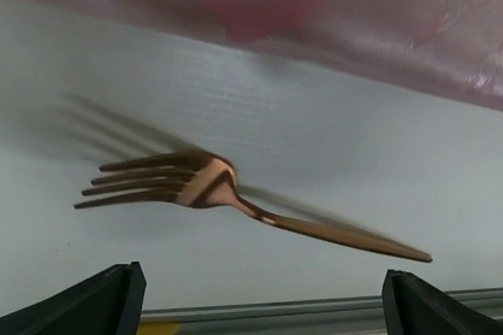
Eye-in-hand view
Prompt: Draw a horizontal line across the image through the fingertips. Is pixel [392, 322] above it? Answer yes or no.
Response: No.

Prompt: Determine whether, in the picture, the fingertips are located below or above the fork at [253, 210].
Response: Below.

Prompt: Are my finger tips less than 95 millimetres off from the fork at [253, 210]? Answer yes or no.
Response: Yes.

